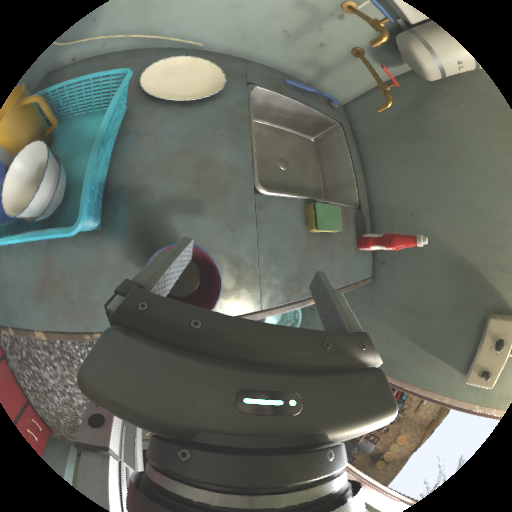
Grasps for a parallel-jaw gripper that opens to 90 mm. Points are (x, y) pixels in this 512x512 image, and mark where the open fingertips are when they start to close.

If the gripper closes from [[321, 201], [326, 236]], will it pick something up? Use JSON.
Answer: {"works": true}

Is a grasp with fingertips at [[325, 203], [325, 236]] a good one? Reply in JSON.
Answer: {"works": true}

